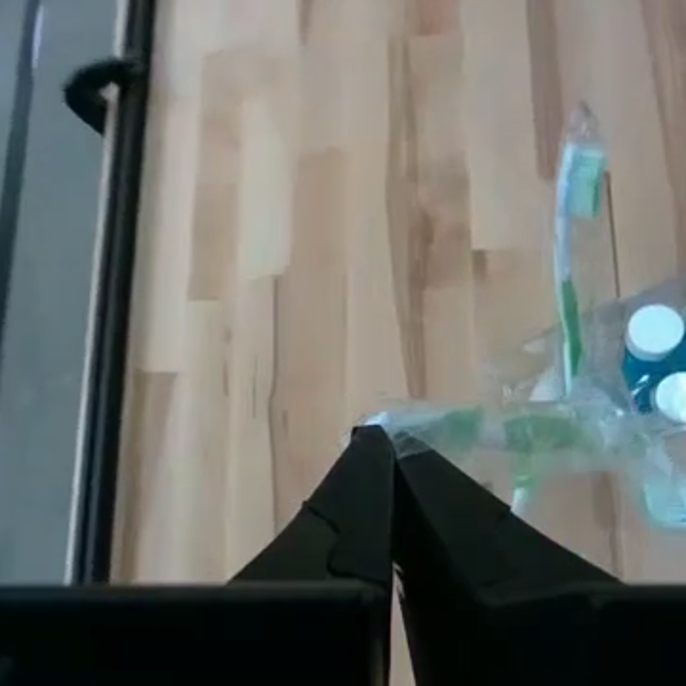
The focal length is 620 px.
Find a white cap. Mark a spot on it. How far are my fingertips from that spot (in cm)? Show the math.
Where the fingertips would meet: at (388, 457), depth ≈ 11.0 cm
White cap: at (654, 324), depth ≈ 27.5 cm
Ahead = object depth − fingertip depth = 27.5 − 11.0 = 16.5 cm
Right of the fingertips ≈ 13.5 cm
Down from the fingertips ≈ -3.0 cm
Total distance = √(ahead² + right² + down²) = √(16.5² + 13.5² + (-3.0)²) = 21.5 cm
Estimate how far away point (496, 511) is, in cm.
7.5
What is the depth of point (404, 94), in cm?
45.0
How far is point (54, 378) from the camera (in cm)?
161.4
